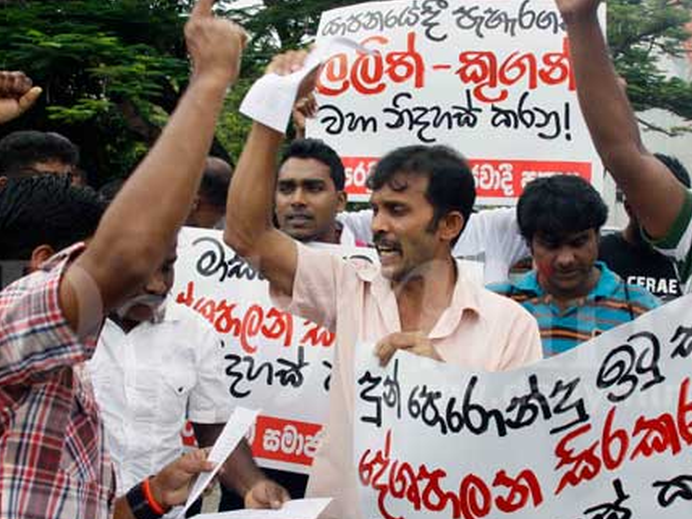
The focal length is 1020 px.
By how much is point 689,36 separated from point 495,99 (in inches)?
460

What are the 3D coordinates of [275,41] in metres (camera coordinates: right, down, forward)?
(-0.93, -2.89, 13.47)

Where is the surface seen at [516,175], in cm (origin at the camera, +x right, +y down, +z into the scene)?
(86, -43, 510)

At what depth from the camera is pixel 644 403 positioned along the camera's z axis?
239 centimetres

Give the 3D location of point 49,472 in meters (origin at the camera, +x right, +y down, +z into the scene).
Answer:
(-0.51, 0.37, 1.79)

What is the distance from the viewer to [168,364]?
120 inches

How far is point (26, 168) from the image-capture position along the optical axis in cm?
380

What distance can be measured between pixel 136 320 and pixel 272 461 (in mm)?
1123

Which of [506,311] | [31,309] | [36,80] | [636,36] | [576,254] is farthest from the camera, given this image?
[636,36]

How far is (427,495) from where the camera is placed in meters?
2.49

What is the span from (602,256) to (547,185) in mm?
846

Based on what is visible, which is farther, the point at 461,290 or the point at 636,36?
the point at 636,36

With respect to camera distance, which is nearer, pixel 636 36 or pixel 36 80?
pixel 36 80

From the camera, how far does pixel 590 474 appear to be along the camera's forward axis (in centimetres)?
241

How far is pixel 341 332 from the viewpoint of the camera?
105 inches

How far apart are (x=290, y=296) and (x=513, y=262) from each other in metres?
2.20

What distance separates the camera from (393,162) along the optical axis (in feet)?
9.25

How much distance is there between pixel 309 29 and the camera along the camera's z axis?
13.2 meters

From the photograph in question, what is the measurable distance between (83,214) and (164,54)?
1063cm

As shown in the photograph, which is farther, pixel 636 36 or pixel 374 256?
pixel 636 36

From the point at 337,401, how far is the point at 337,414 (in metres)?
0.03

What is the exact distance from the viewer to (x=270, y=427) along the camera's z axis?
157 inches

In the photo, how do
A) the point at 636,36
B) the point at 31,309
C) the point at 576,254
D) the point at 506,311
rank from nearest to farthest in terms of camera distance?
the point at 31,309, the point at 506,311, the point at 576,254, the point at 636,36
